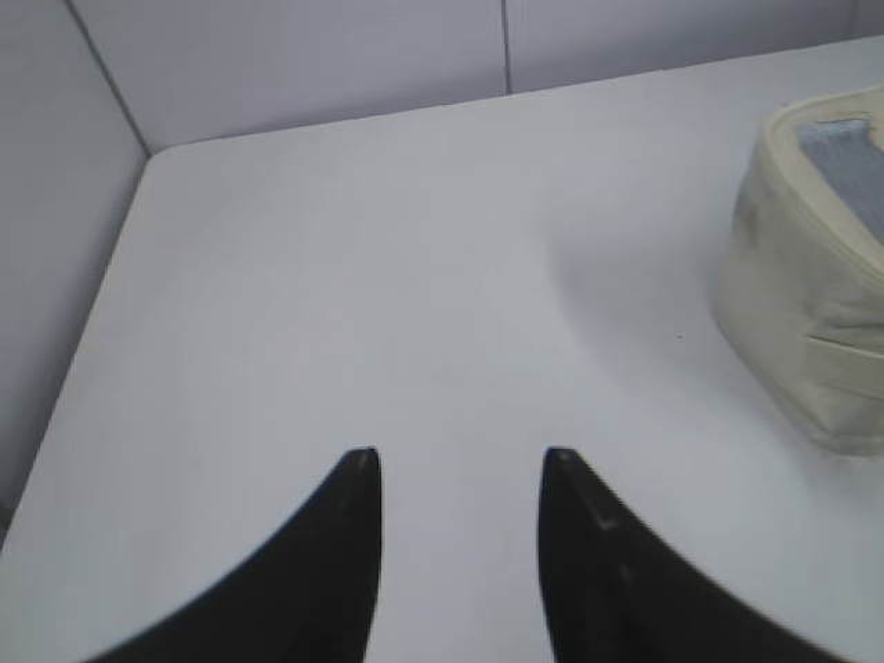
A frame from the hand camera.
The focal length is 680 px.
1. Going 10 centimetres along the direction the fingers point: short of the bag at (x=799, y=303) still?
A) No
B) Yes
B
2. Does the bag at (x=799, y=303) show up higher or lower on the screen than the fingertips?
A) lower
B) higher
B
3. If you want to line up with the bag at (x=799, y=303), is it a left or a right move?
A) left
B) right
B
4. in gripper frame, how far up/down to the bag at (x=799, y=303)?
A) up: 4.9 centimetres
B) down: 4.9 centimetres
B
